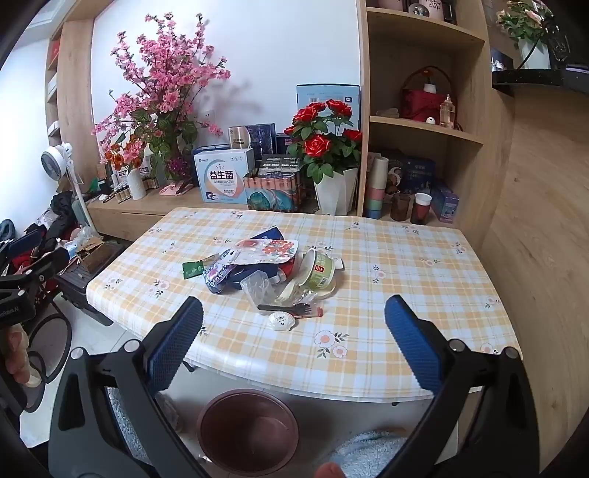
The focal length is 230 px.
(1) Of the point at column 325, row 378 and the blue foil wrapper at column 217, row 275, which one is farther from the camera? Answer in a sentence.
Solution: Comparing the blue foil wrapper at column 217, row 275 with the point at column 325, row 378, the object at greater depth is the blue foil wrapper at column 217, row 275.
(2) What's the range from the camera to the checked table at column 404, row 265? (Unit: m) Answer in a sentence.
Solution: Measured from the camera, the checked table at column 404, row 265 is 0.564 metres away.
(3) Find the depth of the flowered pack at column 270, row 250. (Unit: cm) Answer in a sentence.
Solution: The range from the camera to the flowered pack at column 270, row 250 is 49.3 centimetres.
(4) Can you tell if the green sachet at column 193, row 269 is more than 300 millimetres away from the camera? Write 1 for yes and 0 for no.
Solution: 1
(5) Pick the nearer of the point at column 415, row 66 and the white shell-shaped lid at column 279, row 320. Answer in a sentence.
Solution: Of the two, the point at column 415, row 66 and the white shell-shaped lid at column 279, row 320, the one nearest the camera is the white shell-shaped lid at column 279, row 320.
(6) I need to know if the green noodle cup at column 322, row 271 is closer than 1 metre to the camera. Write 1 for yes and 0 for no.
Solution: 1
